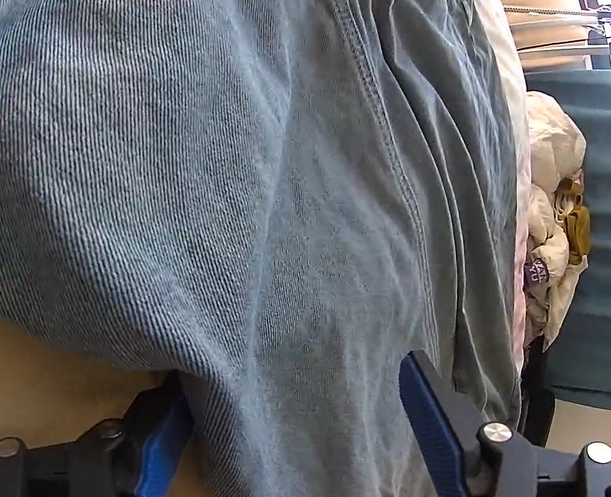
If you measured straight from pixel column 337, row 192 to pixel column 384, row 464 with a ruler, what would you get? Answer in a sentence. The actual distance between pixel column 337, row 192 and pixel column 384, row 464 is close to 215 millimetres.
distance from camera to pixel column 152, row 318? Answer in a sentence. Judging by eye, pixel column 152, row 318 is 78 millimetres from the camera.
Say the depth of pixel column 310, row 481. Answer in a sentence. Measured from the camera, pixel column 310, row 481 is 180 millimetres away.
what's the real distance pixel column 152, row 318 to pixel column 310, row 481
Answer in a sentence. The 3D distance between pixel column 152, row 318 and pixel column 310, row 481 comes to 157 millimetres.
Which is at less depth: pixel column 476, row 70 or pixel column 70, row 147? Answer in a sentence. Measured from the camera, the closer of pixel column 476, row 70 and pixel column 70, row 147 is pixel column 70, row 147.
